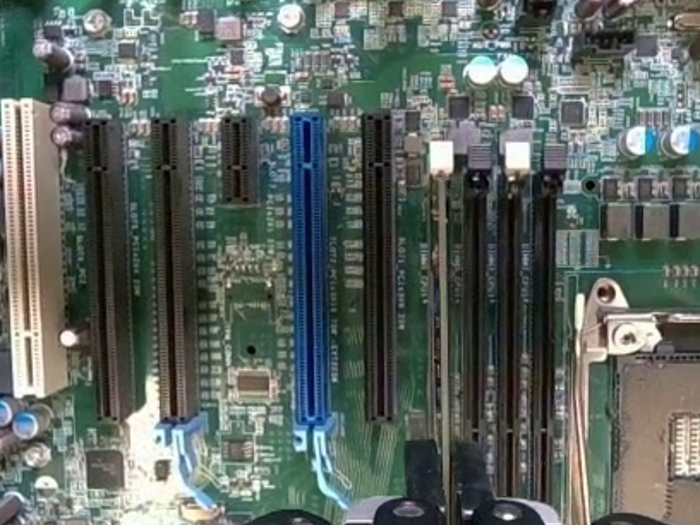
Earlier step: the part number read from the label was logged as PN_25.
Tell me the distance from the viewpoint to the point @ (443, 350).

19.7 cm

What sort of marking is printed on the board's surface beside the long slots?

Small, pale printed lettering

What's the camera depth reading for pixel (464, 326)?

19.9 cm

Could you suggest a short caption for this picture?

A gripper hovers over a computer circuit board lined with long expansion slots.

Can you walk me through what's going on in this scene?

The camera looks down on a circuit board packed with chips, capacitors and rows of parallel slots. Most slots are black, with a blue one near the middle and a cream one at the left. Dark gripper fingers reach in from the bottom edge, near the memory slots on the right.

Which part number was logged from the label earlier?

The part number logged from the label was PN_25.

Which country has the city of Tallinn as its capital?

Estonia

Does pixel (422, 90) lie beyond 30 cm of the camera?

No

